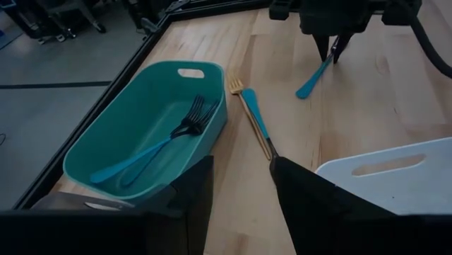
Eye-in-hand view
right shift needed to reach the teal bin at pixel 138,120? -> No
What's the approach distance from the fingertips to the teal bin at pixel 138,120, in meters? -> 0.240 meters
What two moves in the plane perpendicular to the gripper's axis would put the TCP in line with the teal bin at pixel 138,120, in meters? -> Left 0.148 meters, down 0.051 meters
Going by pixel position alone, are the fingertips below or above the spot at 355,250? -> Above
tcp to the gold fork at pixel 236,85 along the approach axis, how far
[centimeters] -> 29.7 centimeters
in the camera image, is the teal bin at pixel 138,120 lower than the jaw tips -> No
